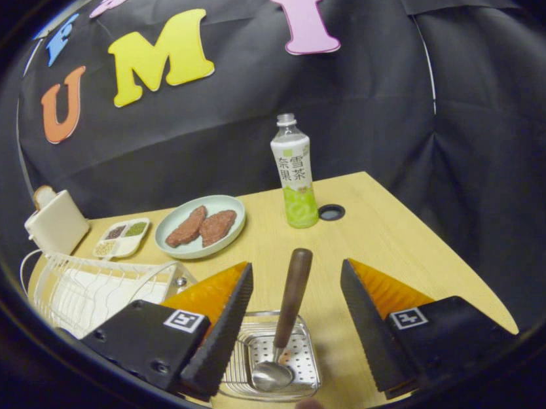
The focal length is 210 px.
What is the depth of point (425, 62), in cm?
53.1
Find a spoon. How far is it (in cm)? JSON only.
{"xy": [287, 314], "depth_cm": 10.8}
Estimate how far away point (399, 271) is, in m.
0.234
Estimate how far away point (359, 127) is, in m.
0.629
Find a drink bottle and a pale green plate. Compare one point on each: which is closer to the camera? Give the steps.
Drink bottle: pixel (296, 170), depth ~ 31.5 cm
Pale green plate: pixel (228, 206), depth ~ 47.0 cm
Comparison: 31.5 < 47.0
Closer to the camera: drink bottle
